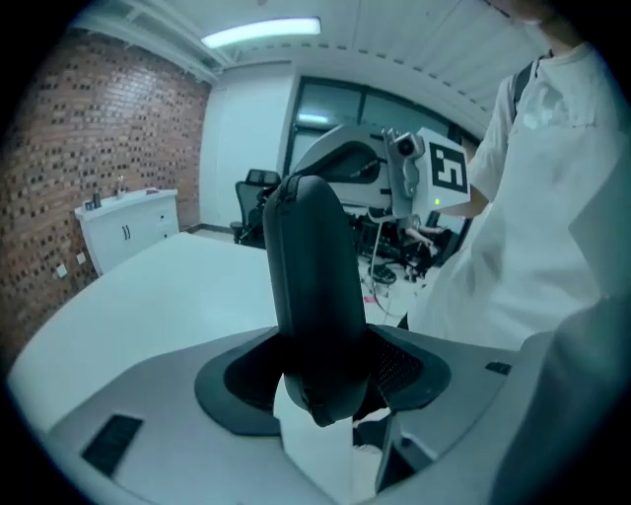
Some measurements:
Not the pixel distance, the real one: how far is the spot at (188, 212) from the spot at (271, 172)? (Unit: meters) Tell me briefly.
That's roughly 1.60m.
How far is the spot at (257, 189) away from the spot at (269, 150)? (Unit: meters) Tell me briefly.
My estimate is 0.84m.
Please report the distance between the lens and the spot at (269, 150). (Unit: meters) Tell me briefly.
Depth: 1.67m.
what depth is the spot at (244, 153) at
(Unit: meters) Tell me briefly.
It's about 1.67m away.
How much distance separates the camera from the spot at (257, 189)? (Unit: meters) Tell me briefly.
Its depth is about 1.28m.
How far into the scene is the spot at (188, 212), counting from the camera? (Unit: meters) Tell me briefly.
About 1.78m from the camera.
